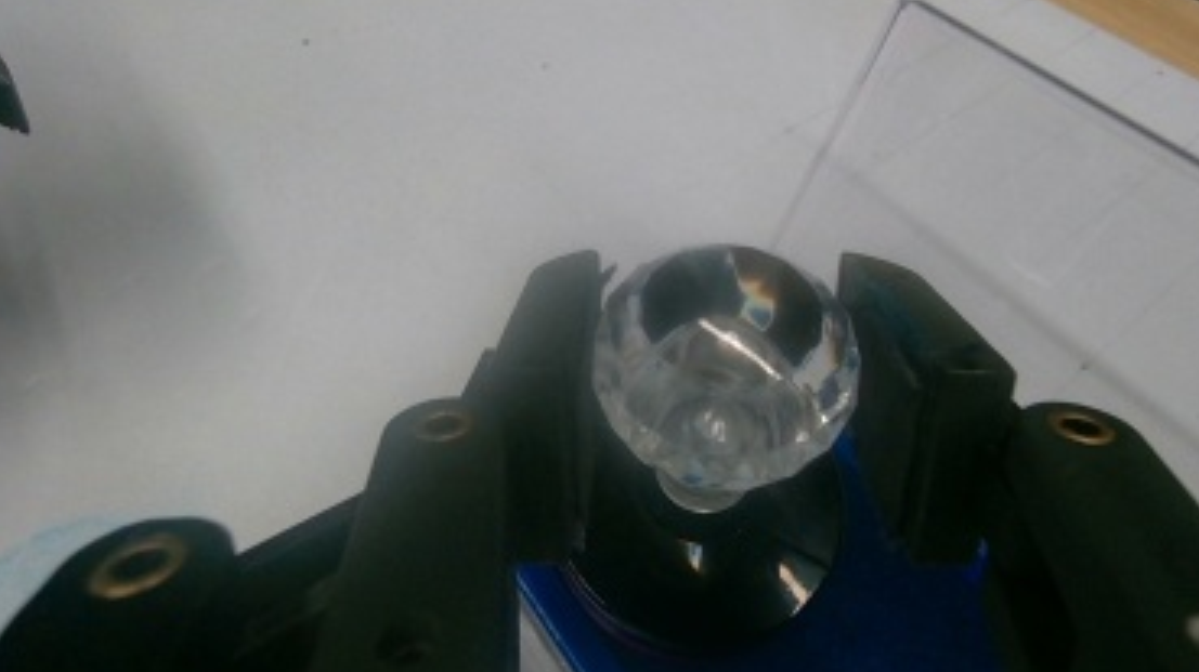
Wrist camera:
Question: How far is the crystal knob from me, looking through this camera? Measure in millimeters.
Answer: The crystal knob is at a depth of 85 mm.

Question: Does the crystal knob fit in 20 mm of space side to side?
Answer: no

